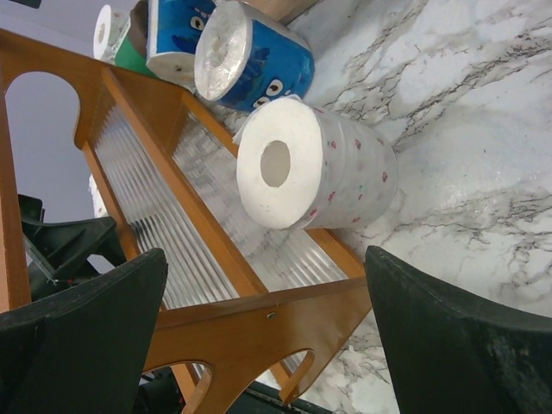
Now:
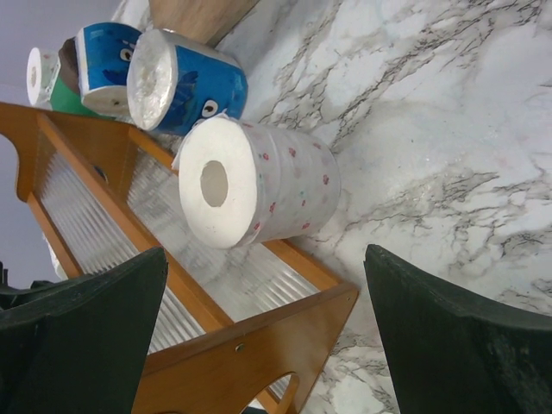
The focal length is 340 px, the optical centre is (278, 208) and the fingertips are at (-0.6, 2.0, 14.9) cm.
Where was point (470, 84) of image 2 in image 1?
out of view
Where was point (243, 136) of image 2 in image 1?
[314, 121]
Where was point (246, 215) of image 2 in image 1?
[304, 199]
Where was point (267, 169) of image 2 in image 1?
[333, 158]
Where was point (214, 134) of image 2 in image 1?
[283, 114]
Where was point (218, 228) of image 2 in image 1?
[272, 207]
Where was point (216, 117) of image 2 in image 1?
[288, 98]
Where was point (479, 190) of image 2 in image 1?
[550, 212]
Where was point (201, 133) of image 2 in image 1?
[269, 111]
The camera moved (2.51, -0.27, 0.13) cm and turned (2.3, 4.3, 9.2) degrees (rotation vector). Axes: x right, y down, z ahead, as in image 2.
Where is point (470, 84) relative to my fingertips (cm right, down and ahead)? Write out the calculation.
Same point in image 1: out of view, so can't triangulate
Estimated depth ~ 25.5 cm
Right of the camera ~ 14.6 cm
Down from the camera ~ -9.4 cm
From the fingertips = (right, down, depth) - fingertips = (14.6, -9.4, 25.5) - (-0.6, 2.0, 14.9) = (15.2, -11.4, 10.6) cm
Is that point where the fingertips would close? no
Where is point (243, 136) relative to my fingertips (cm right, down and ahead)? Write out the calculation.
Same point in image 1: (314, 121)
Lens distortion: small
Without the rotation = (314, 121) rotated by (-2.3, -4.3, -9.2) degrees = (275, 133)
Disparity in x = 275 - 243 = 32 px
Pixels from centre = 275 - 278 = -3 px
Depth = (focal length * move right - pixels from centre * move ahead) / disparity = (340 * 2.51 - (-3) * 0.13) / 32 = (853.4 - (-0.39)) / 32 = 853.79 / 32 = 26.7 cm
Right of the camera = (x - centre x) * depth / focal length = (243 - 278) * 26.7 / 340 = -2.7 cm
Down from the camera = (y - centre y) * depth / focal length = (136 - 208) * 26.7 / 340 = -5.7 cm
From the fingertips = (right, down, depth) - fingertips = (-2.7, -5.7, 26.7) - (-0.6, 2.0, 14.9) = (-2.1, -7.7, 11.8) cm
Is that point where the fingertips would close? no
